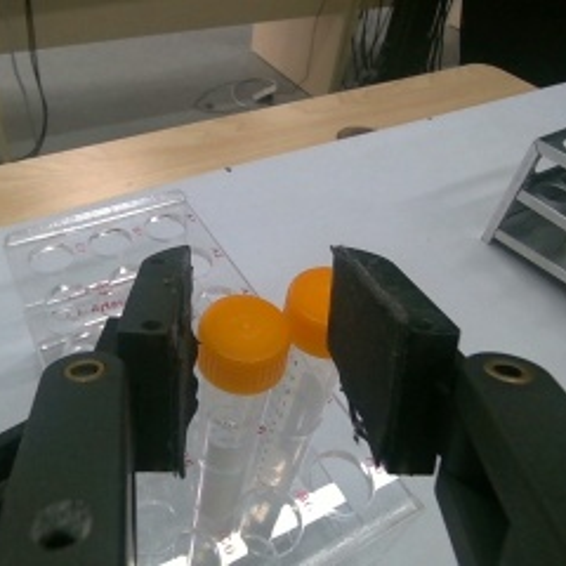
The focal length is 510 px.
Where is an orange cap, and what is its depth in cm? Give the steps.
Pixel: (241, 324)
Edges: (244, 295), (244, 395)
Size in pixels = 395 - 295 = 100 px
Actual size ≈ 2.2 cm
Depth = focal length · actual size / size in pixels = 510 · 2.2 / 100 = 11.2 cm
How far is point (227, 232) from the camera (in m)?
0.320
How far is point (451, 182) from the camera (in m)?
0.372
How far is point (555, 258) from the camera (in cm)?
29.1
